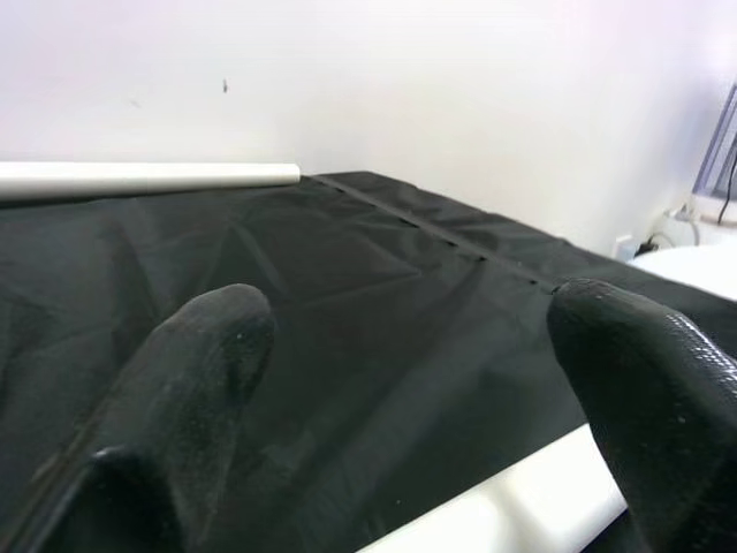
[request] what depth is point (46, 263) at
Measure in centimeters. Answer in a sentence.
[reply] The z-distance from the camera to point (46, 263) is 31.0 cm.
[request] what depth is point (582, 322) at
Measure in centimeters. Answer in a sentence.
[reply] The z-distance from the camera to point (582, 322) is 8.7 cm.
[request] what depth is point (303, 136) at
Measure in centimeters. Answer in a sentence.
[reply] The z-distance from the camera to point (303, 136) is 58.5 cm.
